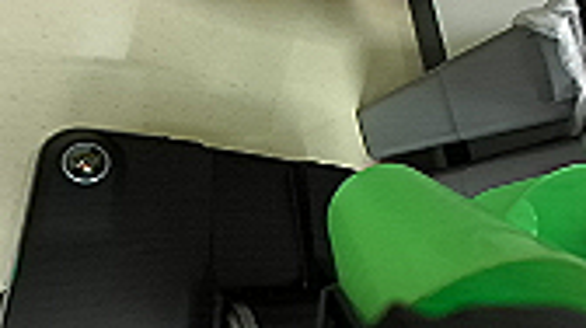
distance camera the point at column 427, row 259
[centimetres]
16.2 cm
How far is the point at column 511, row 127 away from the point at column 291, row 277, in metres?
0.604 m
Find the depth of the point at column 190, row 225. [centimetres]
46.0 cm
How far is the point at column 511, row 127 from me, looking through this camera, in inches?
28.7 in
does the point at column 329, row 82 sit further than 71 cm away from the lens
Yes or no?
Yes
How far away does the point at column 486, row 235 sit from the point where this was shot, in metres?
0.157 m
